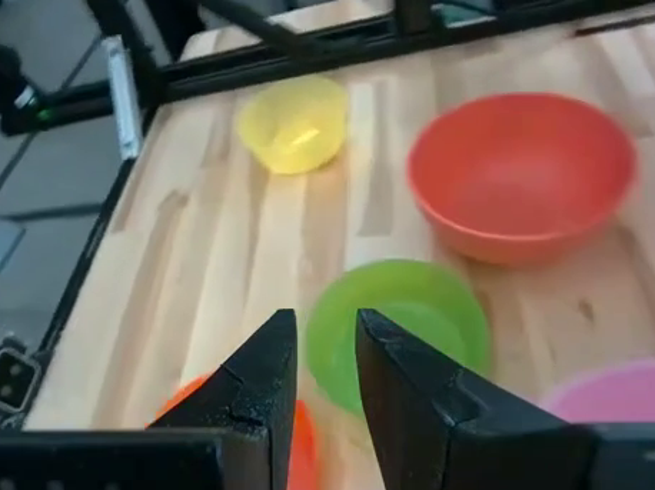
[INFO] the yellow bowl at pixel (291, 122) z distance from camera: 522 millimetres
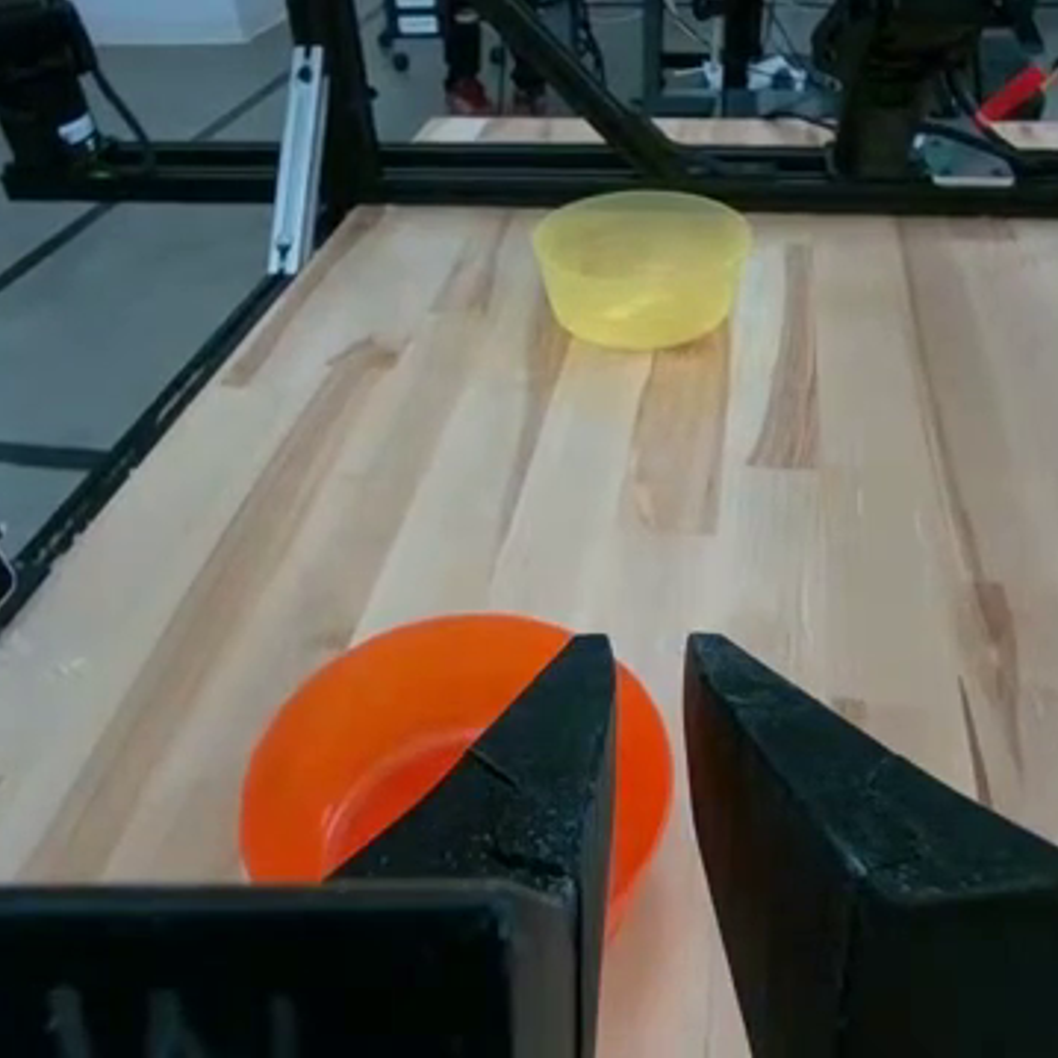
[INFO] the yellow bowl at pixel (643, 251) z distance from camera: 558 millimetres
